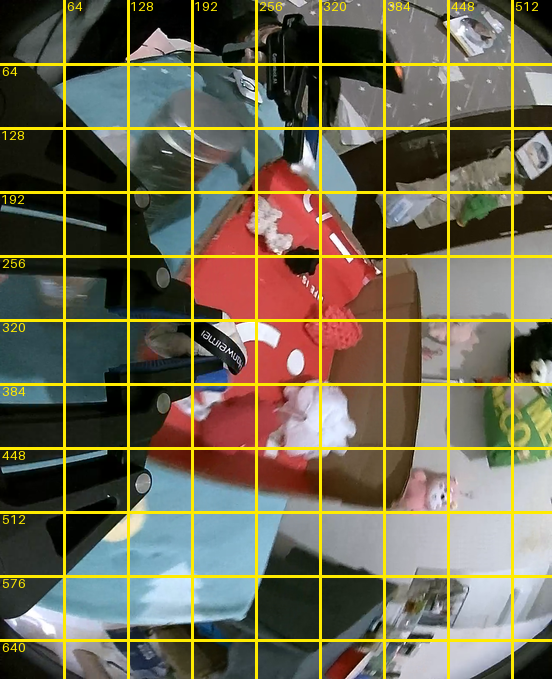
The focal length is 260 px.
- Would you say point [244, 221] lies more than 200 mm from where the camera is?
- Yes.
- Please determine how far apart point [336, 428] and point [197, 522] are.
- 176 mm.
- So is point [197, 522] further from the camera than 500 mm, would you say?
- No.
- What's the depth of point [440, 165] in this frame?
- 950 mm.
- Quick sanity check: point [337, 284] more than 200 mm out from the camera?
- Yes.
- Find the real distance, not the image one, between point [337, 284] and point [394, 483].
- 305 mm.
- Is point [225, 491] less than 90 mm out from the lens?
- No.
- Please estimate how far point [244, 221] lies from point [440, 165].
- 1325 mm.
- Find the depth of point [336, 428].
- 268 mm.
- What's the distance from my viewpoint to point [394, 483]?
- 237 mm.
